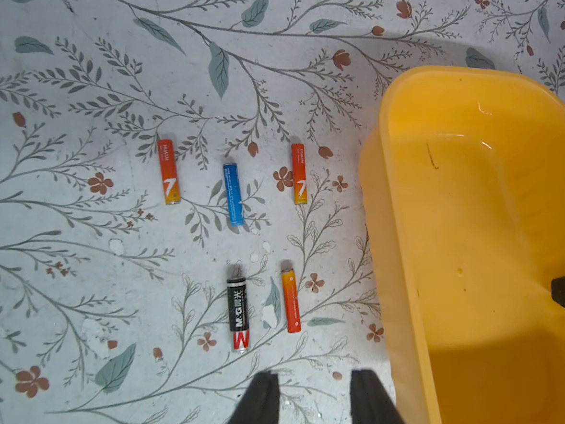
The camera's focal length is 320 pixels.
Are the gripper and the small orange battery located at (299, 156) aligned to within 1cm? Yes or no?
No.
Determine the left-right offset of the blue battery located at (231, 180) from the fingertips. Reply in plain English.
Maybe 6.7cm left.
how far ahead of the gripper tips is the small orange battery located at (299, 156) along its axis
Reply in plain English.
Around 17.2cm forward.
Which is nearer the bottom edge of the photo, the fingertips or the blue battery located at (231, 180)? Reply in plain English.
The fingertips are closer to the bottom edge than the blue battery located at (231, 180).
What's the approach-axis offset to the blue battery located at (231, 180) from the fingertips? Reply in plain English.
15.5cm or so.
